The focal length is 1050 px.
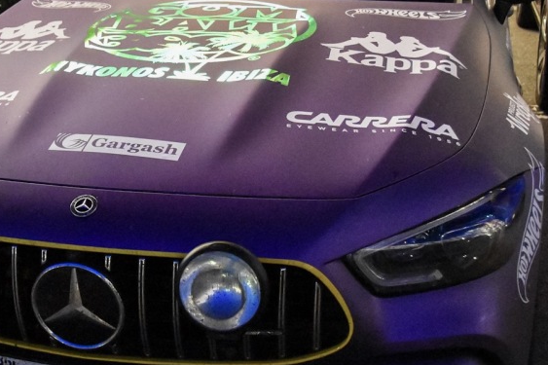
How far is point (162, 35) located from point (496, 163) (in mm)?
1172

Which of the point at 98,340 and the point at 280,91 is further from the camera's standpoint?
the point at 280,91

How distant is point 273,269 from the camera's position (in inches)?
89.4

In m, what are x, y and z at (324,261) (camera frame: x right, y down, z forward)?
(0.11, 0.17, 2.26)

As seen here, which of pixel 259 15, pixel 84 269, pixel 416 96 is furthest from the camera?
pixel 259 15

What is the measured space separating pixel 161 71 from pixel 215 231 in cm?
81

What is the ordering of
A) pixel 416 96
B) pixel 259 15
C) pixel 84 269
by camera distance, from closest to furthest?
pixel 84 269
pixel 416 96
pixel 259 15

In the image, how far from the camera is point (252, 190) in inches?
93.1

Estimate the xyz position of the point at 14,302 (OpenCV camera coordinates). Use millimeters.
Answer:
(-585, 270, 2336)

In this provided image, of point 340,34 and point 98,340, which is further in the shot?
point 340,34

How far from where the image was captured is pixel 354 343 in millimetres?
2275

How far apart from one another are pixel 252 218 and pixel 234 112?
0.47 metres

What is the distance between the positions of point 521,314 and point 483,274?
17 centimetres

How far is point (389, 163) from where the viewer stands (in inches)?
97.2

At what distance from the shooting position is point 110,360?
2.33 metres

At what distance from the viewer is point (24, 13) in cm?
357

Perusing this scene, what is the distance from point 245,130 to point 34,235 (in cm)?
60

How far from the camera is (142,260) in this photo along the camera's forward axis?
227 centimetres

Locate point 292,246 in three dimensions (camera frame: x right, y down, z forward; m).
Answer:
(0.04, 0.14, 2.26)

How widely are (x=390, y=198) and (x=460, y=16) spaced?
126cm

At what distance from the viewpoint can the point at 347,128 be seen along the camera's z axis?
103 inches

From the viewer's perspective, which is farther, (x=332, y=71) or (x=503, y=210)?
(x=332, y=71)

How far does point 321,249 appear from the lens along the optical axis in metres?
2.26
